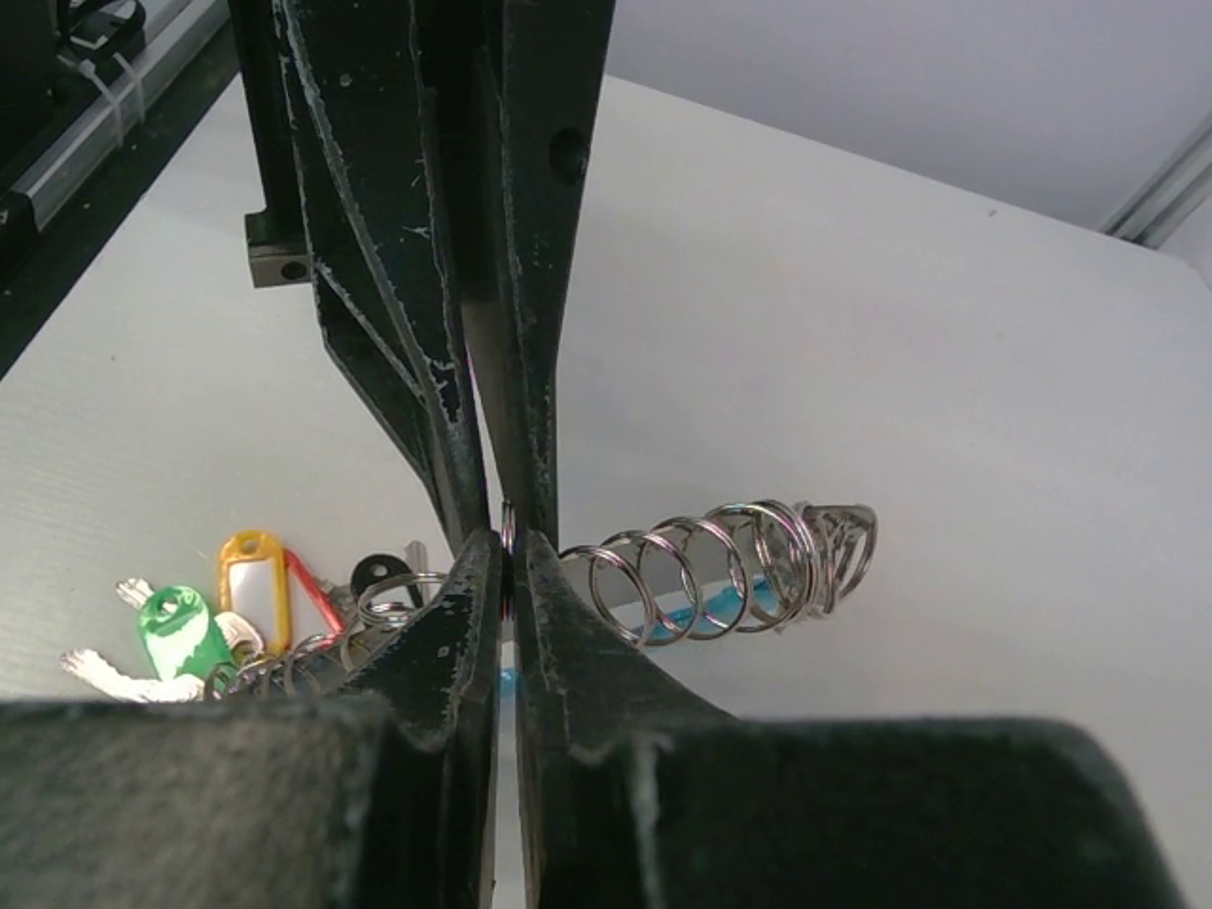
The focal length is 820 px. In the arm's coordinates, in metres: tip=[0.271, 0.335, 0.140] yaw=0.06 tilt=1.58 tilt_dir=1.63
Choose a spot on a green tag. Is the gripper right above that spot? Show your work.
Green tag: at (184, 642)
Spot straight below the gripper: (415, 782)
Offset right in the image ≈ -0.075 m
Offset up in the image ≈ 0.034 m
Image right, in the arm's axes = (cos(yaw), sin(yaw)) = (cos(0.06), sin(0.06)) = (0.998, 0.060)
Image up, in the arm's axes = (-sin(yaw), cos(yaw)) = (-0.060, 0.998)
Move = offset right × image right + offset up × image up = -0.075 × (0.998, 0.060) + 0.034 × (-0.060, 0.998) = (-0.077, 0.029) m
Target = tip + move = (0.271, 0.335) + (-0.077, 0.029) = (0.194, 0.364) m
Distance to move = √((-0.077)² + 0.029²) = 0.082 m
Lined up (within 0.02 m)? 0.082 ≥ 0.02, so no
